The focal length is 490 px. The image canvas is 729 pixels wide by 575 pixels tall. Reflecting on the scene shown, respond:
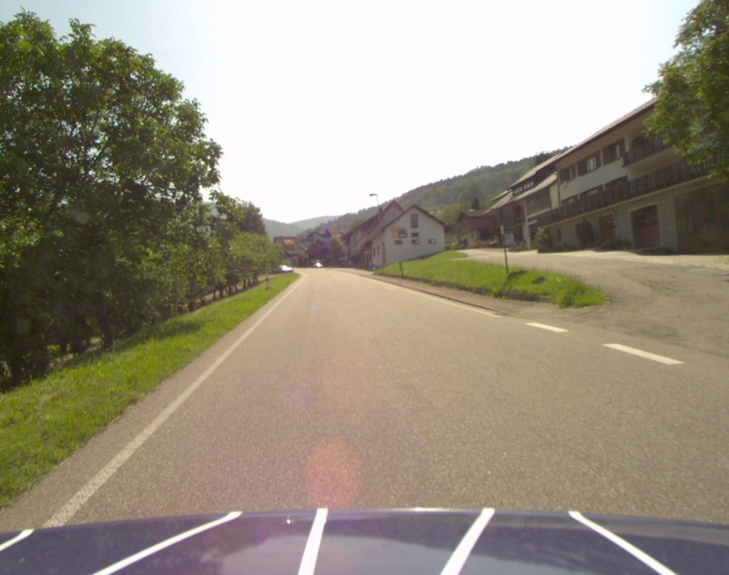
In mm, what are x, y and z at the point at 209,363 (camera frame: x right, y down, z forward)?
(-2724, 1318, 8393)

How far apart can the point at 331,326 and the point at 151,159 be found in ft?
19.4

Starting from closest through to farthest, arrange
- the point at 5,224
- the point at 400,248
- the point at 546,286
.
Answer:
the point at 5,224 < the point at 546,286 < the point at 400,248

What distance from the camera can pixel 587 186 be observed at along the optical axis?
41.4 m

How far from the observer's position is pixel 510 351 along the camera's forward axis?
8.74 meters

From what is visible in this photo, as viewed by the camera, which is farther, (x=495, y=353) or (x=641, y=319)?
(x=641, y=319)

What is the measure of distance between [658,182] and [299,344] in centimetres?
2833

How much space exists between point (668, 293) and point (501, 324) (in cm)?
488

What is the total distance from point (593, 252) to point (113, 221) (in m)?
32.0

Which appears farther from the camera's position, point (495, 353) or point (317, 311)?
point (317, 311)

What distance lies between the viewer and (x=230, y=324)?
13.0 meters

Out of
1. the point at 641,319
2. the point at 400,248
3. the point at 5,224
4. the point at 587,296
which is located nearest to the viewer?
the point at 5,224

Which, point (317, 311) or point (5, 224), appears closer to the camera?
point (5, 224)

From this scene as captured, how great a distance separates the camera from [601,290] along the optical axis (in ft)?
50.6

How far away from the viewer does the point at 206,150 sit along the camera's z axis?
12.5 metres

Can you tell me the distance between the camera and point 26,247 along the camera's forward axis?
22.8ft

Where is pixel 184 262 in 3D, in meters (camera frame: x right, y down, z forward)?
(-5.31, -0.73, 13.89)

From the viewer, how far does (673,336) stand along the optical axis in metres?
9.30

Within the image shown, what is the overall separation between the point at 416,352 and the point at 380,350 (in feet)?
2.28

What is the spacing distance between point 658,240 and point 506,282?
19.4 meters

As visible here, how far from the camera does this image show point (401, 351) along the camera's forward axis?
899 centimetres

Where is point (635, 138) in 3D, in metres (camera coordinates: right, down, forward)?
(18.73, -10.50, 35.68)

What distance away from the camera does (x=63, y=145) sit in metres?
11.4
